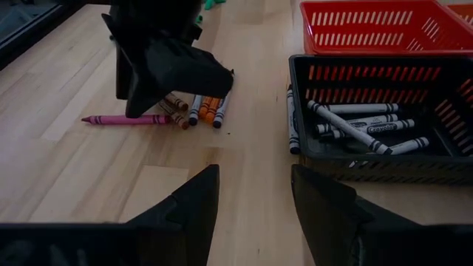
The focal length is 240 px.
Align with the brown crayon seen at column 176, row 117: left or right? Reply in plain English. Left, as far as I can tell.
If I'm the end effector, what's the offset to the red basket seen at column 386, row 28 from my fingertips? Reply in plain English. The fingertips need to go 172 mm to the right, 79 mm up and 222 mm forward.
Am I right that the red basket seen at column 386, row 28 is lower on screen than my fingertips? No.
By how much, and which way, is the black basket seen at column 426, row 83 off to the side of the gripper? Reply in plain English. 165 mm to the right.
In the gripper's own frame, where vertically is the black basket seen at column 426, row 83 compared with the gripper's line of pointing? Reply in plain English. Just 25 mm up.
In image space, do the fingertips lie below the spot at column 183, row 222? No.
